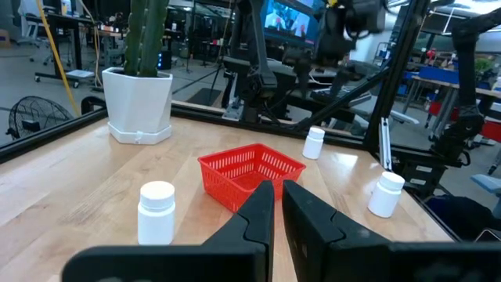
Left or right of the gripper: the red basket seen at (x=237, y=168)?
left
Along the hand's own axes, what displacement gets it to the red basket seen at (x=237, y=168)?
left 3.9 centimeters, down 14.7 centimeters, forward 32.8 centimeters
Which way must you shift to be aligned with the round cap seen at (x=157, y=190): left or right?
left
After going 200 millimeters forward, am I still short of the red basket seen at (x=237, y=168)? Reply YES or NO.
YES
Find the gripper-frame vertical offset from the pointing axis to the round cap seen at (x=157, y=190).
down 8.8 centimeters
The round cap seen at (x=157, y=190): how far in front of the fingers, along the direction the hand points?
14.7 centimeters
